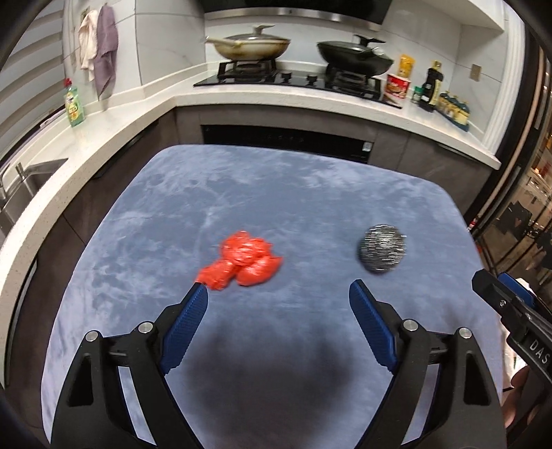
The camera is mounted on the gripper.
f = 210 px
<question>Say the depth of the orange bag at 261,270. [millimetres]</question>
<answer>~211 millimetres.</answer>
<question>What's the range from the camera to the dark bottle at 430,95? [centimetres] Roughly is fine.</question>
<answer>~63 centimetres.</answer>
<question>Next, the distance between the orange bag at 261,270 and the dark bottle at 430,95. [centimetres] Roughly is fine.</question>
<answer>~103 centimetres.</answer>
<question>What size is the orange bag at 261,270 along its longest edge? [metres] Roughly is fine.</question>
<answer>~0.05 metres.</answer>
